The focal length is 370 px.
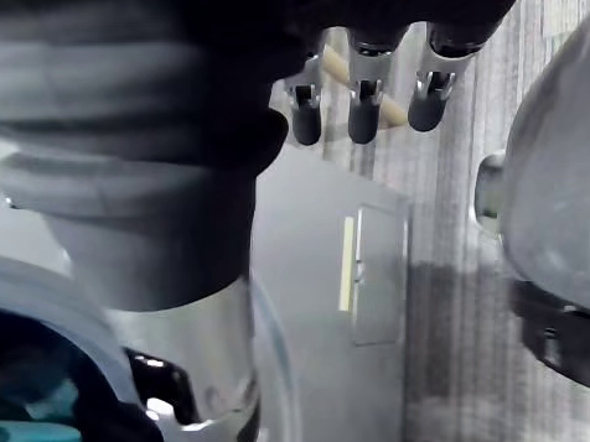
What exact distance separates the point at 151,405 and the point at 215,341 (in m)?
0.022

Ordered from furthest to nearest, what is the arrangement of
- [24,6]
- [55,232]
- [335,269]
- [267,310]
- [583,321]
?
[335,269], [267,310], [583,321], [55,232], [24,6]

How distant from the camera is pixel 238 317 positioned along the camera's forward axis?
0.279ft

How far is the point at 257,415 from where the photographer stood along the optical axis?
10.2cm

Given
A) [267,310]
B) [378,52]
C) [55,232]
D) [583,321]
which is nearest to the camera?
[55,232]

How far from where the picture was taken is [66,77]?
4.8cm

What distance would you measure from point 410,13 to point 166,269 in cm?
7.0

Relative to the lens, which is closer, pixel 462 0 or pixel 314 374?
pixel 462 0

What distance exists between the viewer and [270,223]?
0.338m

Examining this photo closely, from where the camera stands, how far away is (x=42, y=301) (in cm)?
21.7

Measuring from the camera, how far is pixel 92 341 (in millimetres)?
236

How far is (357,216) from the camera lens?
0.447 metres

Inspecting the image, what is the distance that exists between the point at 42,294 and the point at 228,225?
7.89 inches

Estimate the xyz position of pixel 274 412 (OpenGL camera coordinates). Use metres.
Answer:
(-0.017, -0.168, -0.330)

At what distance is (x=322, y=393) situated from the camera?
0.384m

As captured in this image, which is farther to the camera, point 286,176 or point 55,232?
point 286,176

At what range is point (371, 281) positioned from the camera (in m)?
0.454

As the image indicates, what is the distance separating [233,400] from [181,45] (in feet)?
0.262

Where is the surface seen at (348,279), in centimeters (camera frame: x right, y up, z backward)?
(6.4, -6.7, -43.0)

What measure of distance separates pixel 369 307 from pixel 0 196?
369mm

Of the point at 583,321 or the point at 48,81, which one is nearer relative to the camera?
the point at 48,81

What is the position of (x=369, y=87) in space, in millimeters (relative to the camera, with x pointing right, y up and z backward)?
(30, 54, -148)

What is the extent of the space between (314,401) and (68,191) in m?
0.369
